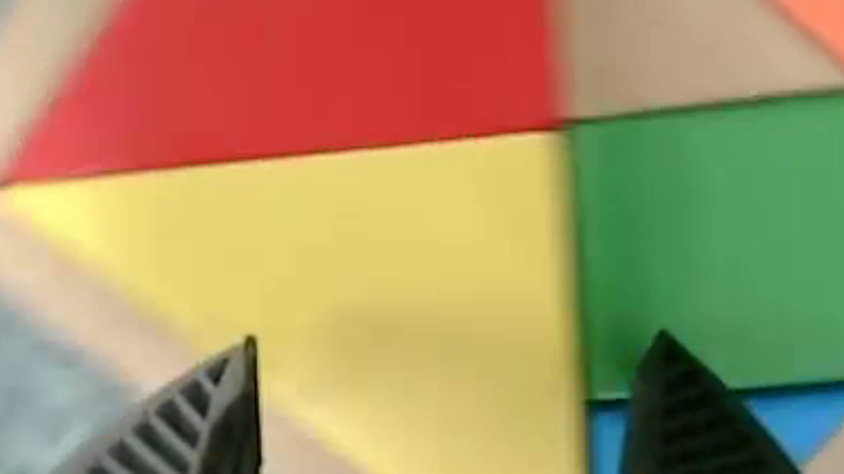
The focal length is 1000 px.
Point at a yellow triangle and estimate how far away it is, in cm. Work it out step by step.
Pixel: (399, 277)
Edges: (291, 408), (487, 140)
Size in the image = sqrt((487 - 291)**2 + (408 - 140)**2) = 332 px
Physical size ~ 4.2 cm
Depth = focal length * physical size / size in the image = 1000 * 4.2 / 332 = 12.7 cm
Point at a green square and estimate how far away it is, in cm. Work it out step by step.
Pixel: (725, 218)
Edges: (722, 106), (742, 387)
Size in the image = sqrt((742 - 722)**2 + (387 - 106)**2) = 282 px
Physical size ~ 3.6 cm
Depth = focal length * physical size / size in the image = 1000 * 3.6 / 282 = 12.8 cm
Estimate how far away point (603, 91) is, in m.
0.116
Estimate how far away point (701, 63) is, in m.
0.115
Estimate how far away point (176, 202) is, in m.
0.120
